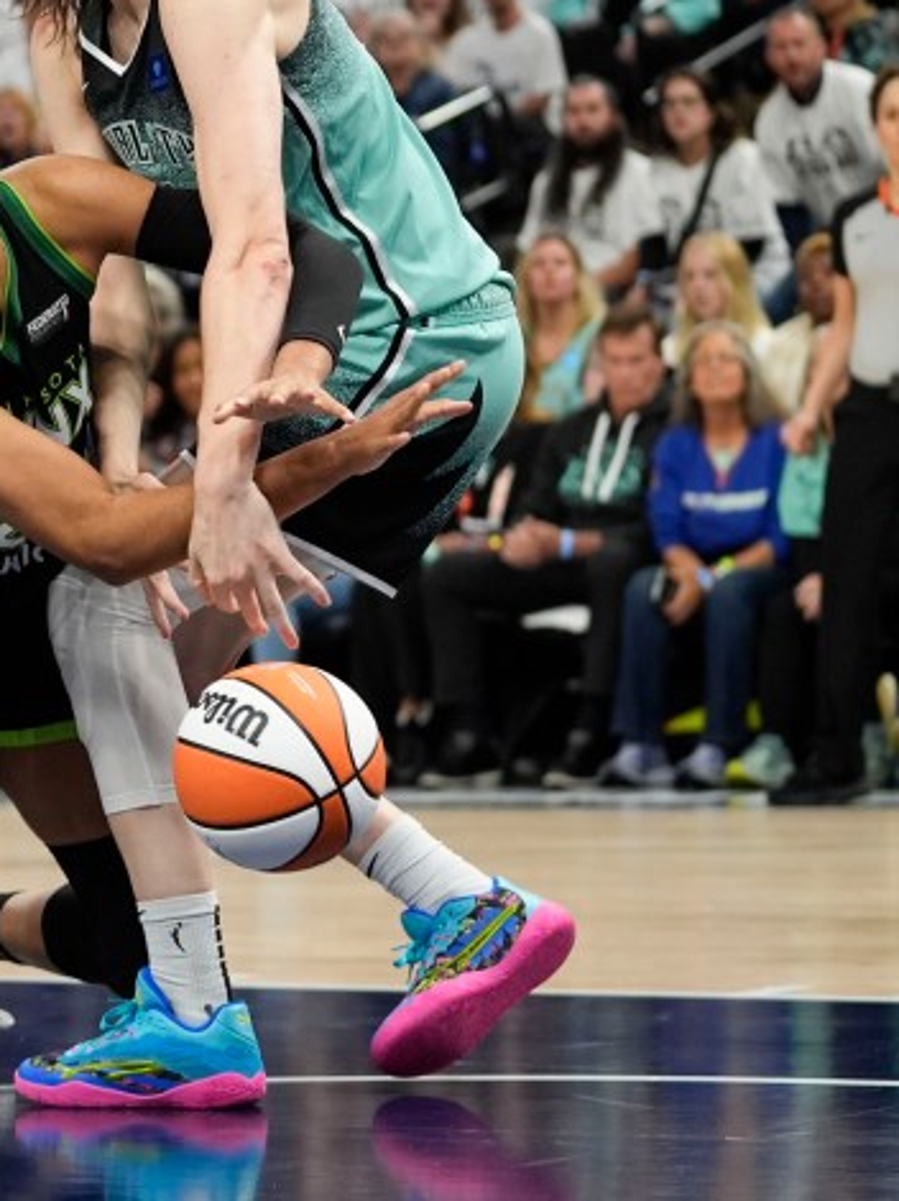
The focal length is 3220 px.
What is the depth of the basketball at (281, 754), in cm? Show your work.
Opposite edges: (173, 768), (387, 768)
Actual size ~ 27.7 cm
Apparent size = 387 - 173 = 214 px
Distance from the camera = focal length * actual size / apparent size = 3220 * 27.7 / 214 = 416.8 cm
